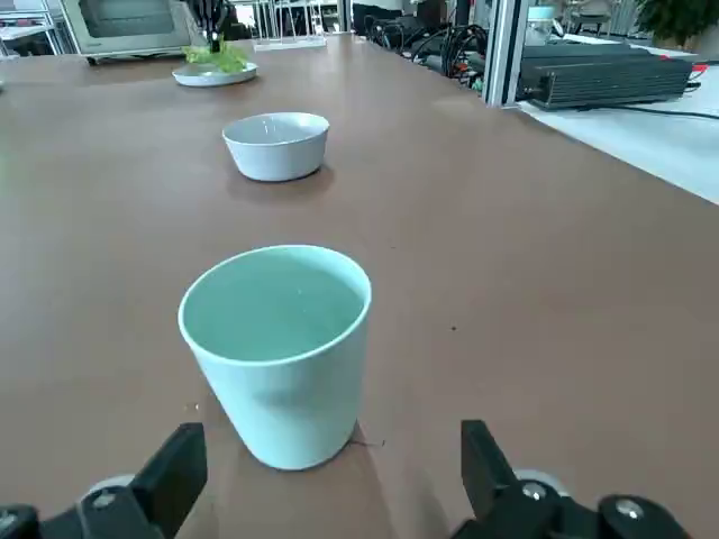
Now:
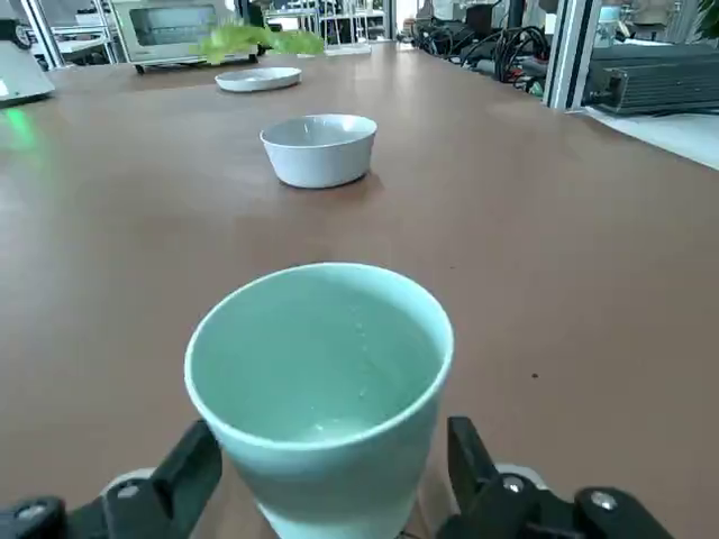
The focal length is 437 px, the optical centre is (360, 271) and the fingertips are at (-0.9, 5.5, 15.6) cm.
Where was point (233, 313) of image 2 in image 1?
[212, 287]
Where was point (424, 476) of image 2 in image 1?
[360, 403]
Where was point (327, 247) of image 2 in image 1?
[286, 233]
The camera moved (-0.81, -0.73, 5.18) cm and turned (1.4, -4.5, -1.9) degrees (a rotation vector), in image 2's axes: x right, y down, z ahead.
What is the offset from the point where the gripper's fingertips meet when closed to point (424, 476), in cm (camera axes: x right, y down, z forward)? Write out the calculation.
Same point in image 1: (360, 403)
Lens distortion: small
Corrected for the turn = (360, 403) rotated by (-1.4, 4.5, 1.9) degrees = (390, 416)
Disparity in y = 416 - 476 = -60 px
Pixels from centre = 416 - 271 = 145 px
Depth = (focal length * move down - pixels from centre * move ahead) / disparity = (437 * (-0.73) - 145 * 5.18) / (-60) = (-319.01 - 751.1) / (-60) = -1070.11 / (-60) = 17.8 cm
Right of the camera = (x - centre x) * depth / focal length = (424 - 360) * 17.8 / 437 = 2.6 cm
Down from the camera = (y - centre y) * depth / focal length = (476 - 271) * 17.8 / 437 = 8.4 cm
From the fingertips = (right, down, depth) - fingertips = (2.6, 8.4, 17.8) - (-0.9, 5.5, 15.6) = (3.5, 2.9, 2.2) cm
If I closed now, would that point be between the fingertips? no
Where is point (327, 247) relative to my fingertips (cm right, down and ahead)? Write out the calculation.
Same point in image 1: (286, 233)
Lens distortion: small
Corrected for the turn = (286, 233) rotated by (-1.4, 4.5, 1.9) degrees = (322, 242)
Disparity in x = 322 - 327 = -5 px, too small to triangulate
Depth by eye: about 33.3 cm
Right of the camera = (x - centre x) * depth / focal length = (327 - 360) * 33.3 / 437 = -2.5 cm
Down from the camera = (y - centre y) * depth / focal length = (247 - 271) * 33.3 / 437 = -1.8 cm
From the fingertips = (right, down, depth) - fingertips = (-2.5, -1.8, 33.3) - (-0.9, 5.5, 15.6) = (-1.6, -7.3, 17.7) cm
If I closed now, would that point be between the fingertips? no
